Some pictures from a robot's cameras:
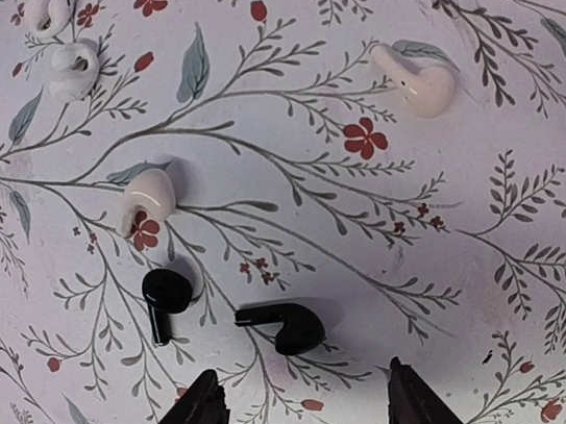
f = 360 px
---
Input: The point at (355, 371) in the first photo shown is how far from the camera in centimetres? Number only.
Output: 11.9
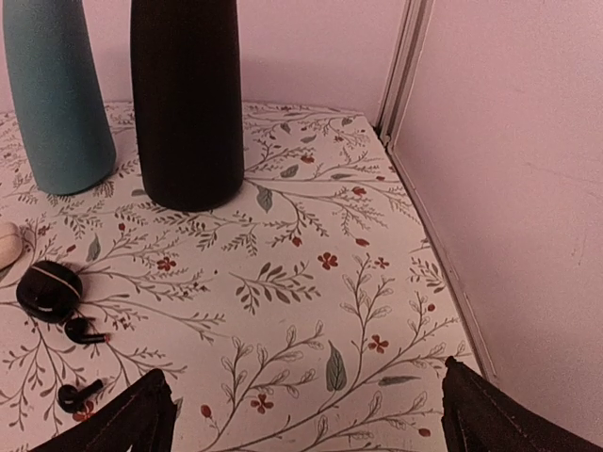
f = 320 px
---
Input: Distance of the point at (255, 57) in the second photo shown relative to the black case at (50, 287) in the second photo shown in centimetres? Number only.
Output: 39.9
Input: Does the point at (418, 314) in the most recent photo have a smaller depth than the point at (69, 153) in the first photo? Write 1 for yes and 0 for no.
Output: 0
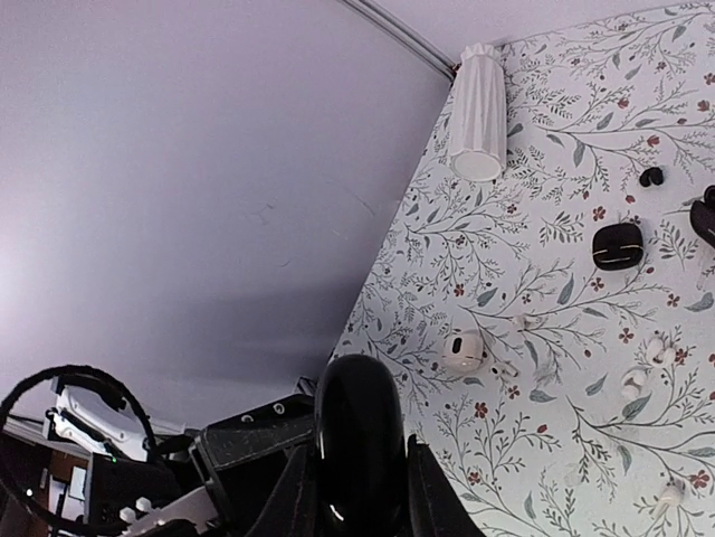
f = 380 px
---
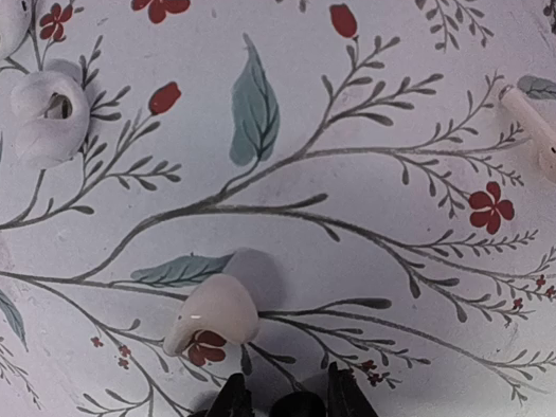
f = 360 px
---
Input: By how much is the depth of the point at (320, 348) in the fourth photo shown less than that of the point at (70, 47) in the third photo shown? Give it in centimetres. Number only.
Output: 34.9
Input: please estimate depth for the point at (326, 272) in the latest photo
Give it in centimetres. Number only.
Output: 9.0
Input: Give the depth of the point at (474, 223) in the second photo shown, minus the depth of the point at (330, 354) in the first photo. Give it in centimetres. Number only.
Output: 17.0
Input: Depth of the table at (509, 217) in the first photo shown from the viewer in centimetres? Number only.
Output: 10.8
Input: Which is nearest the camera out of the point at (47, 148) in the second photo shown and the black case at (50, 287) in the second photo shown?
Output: black case at (50, 287) in the second photo shown
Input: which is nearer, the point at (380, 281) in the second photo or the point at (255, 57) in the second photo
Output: point at (380, 281) in the second photo
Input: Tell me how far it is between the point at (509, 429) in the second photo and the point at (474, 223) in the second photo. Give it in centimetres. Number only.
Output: 27.0
